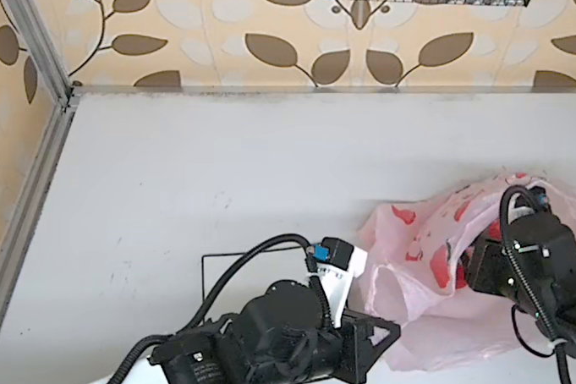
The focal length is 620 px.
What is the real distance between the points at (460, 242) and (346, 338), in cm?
22.4
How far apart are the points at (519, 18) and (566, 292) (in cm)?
62.7
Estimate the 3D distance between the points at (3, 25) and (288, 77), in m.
0.519
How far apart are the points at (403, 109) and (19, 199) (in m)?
0.744
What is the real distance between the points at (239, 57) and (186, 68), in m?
0.112
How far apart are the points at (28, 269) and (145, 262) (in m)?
0.189
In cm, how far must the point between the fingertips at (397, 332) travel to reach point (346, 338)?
10.6
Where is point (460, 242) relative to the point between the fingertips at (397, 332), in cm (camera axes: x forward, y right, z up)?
6.3, 8.7, 9.7
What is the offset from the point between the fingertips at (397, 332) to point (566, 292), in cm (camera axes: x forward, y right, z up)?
-6.2, 17.2, 6.1
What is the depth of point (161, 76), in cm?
125.1
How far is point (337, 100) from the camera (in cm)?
123.4
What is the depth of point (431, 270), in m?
0.834
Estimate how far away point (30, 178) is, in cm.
116.1
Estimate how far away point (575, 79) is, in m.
1.256
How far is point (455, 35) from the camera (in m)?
1.168
